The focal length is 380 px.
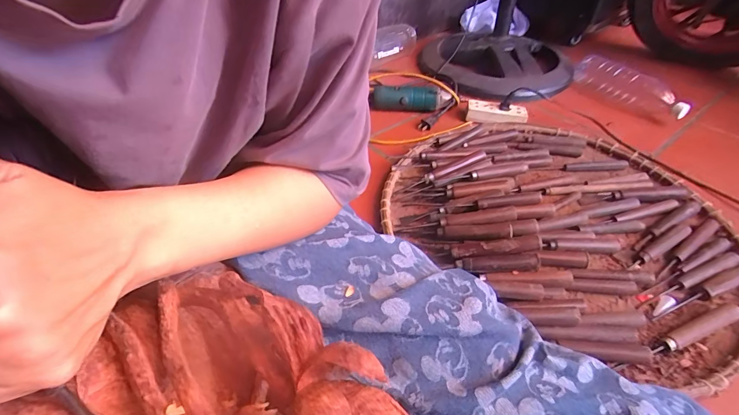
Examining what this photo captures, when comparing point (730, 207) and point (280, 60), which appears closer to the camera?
point (280, 60)

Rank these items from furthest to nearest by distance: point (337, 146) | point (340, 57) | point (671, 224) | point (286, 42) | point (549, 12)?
point (549, 12) → point (671, 224) → point (337, 146) → point (340, 57) → point (286, 42)

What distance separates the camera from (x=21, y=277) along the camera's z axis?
0.127 metres

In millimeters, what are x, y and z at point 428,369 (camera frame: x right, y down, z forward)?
(48, 133, 313)

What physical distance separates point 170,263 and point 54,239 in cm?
7.0

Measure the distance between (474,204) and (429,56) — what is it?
57.9cm

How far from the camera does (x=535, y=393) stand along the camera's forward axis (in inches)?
12.26

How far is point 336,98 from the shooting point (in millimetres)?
264

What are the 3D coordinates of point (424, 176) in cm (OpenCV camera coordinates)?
(9.3, -5.3, 65.1)

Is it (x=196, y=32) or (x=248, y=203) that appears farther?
(x=248, y=203)

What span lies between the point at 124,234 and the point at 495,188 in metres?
0.529

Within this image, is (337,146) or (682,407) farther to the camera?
(682,407)

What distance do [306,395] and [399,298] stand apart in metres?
0.153

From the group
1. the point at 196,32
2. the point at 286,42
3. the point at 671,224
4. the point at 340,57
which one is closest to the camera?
the point at 196,32

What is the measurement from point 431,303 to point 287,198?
148mm

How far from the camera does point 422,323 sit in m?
0.309

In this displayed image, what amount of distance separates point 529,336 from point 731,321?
307 millimetres

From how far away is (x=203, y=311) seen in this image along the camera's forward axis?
0.929 feet

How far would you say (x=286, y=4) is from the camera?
200 millimetres

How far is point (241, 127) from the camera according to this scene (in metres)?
0.248

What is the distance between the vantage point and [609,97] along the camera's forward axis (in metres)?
0.880

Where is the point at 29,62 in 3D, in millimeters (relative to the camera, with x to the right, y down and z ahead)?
(-148, -63, 166)

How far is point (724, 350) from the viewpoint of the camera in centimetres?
43.7
